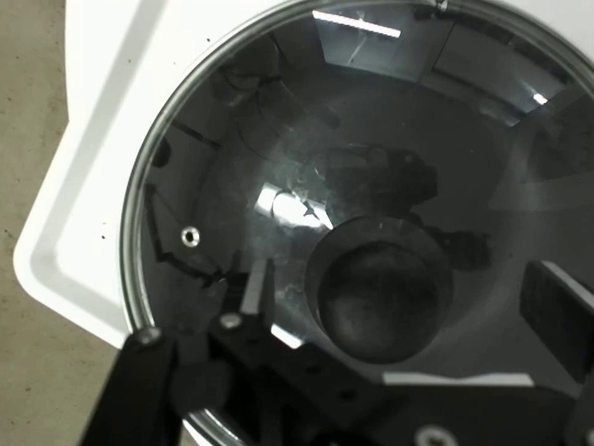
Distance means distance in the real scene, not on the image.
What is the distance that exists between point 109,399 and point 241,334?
0.103ft

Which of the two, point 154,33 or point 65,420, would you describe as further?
point 65,420

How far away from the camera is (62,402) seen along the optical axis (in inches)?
53.21

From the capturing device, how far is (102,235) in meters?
0.358

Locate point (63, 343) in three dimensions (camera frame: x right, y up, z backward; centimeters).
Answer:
(-66.3, -34.3, -131.3)

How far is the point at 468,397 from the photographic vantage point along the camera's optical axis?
0.087m

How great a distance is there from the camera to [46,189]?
13.31 inches

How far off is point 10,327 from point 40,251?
46.67 inches

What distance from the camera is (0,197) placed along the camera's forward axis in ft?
4.103

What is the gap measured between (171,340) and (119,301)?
0.288 meters

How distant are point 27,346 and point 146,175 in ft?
4.532

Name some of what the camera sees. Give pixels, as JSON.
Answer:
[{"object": "lid", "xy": [471, 160]}]

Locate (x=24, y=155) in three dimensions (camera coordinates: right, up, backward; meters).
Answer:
(-0.713, 0.176, -1.215)

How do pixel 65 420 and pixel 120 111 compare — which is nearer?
pixel 120 111

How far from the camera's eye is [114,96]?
32.2cm

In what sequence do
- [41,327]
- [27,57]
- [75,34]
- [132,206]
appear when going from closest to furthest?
[132,206] < [75,34] < [27,57] < [41,327]

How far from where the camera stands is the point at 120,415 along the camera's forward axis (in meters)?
0.084

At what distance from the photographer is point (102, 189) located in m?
0.349
